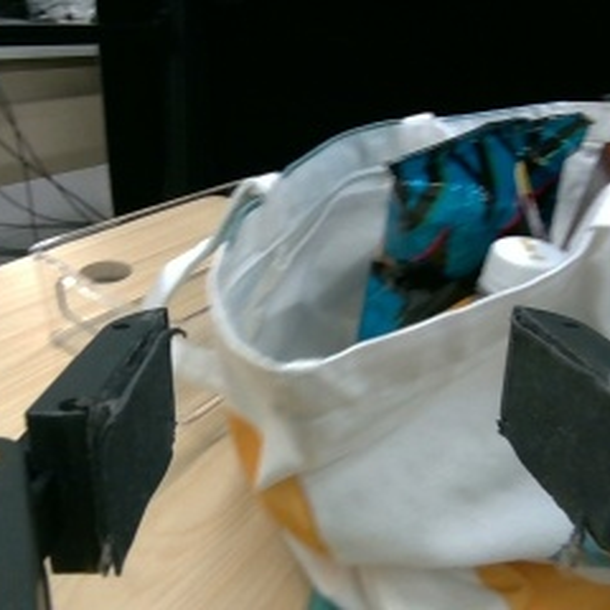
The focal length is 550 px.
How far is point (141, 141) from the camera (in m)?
1.486
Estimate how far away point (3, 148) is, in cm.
157.2
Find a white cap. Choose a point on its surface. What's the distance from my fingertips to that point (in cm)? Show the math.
Where the fingertips would meet: pixel (344, 342), depth ≈ 11.4 cm
White cap: pixel (519, 263), depth ≈ 21.0 cm
Forward = object depth - fingertip depth = 21.0 - 11.4 = 9.6 cm
Right of the fingertips ≈ 7.5 cm
Down from the fingertips ≈ -2.4 cm
Distance = √(forward² + right² + down²) = √(9.6² + 7.5² + (-2.4)²) = 12.4 cm
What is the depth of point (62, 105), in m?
1.669
